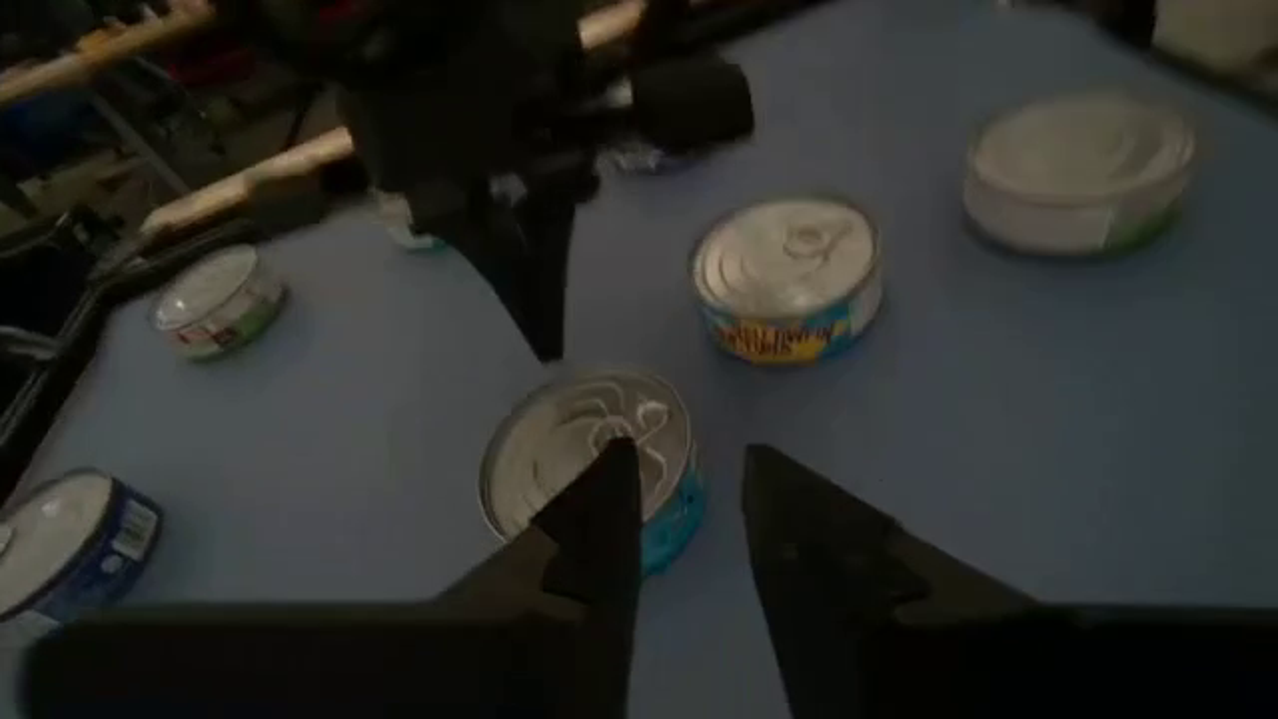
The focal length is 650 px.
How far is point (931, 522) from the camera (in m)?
0.222
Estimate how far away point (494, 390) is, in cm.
33.3
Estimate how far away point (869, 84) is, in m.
0.411
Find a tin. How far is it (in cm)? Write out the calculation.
Location: (787, 272)
Opposite edges: (695, 288), (882, 274)
Apparent size = √((882 − 695)² + (288 − 274)²) = 188 px
True size ≈ 7.9 cm
Depth = focal length × true size / apparent size = 650 × 7.9 / 188 = 27.3 cm
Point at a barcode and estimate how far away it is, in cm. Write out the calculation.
Location: (134, 536)
Opposite edges: (127, 555), (143, 508)
Apparent size = √((143 − 127)² + (555 − 508)²) = 50 px
True size ≈ 2.4 cm
Depth = focal length × true size / apparent size = 650 × 2.4 / 50 = 31.2 cm
